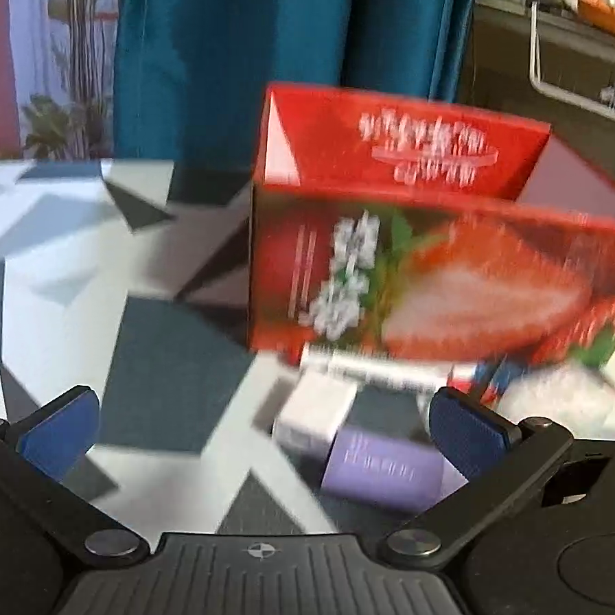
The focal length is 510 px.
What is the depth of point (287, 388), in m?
0.33
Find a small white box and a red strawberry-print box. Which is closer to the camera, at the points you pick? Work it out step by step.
Small white box: pixel (317, 414), depth ~ 28.4 cm
Red strawberry-print box: pixel (445, 281), depth ~ 31.2 cm
Comparison: 28.4 < 31.2
Closer to the camera: small white box
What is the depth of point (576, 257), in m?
0.30
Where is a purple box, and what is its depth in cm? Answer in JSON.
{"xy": [381, 469], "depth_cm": 25.4}
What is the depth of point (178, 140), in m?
0.60
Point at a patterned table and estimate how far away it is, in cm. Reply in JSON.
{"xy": [9, 287], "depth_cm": 38.9}
